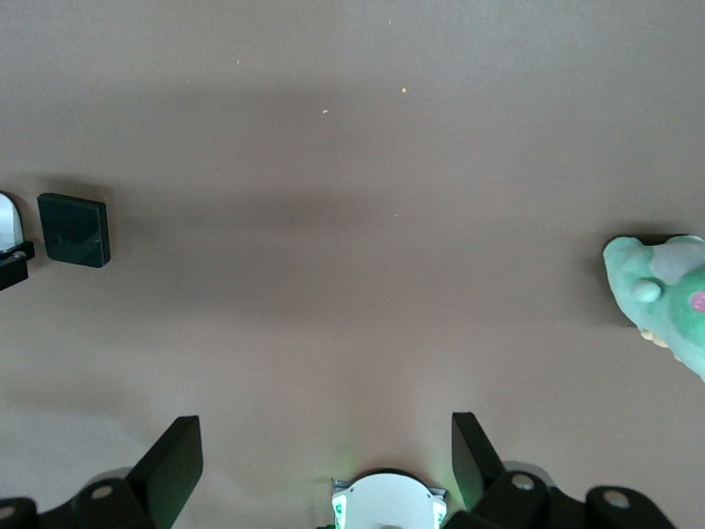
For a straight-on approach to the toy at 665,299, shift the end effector 308 millimetres right and 1 millimetre up.
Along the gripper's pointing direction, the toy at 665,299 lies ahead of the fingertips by 235 millimetres.
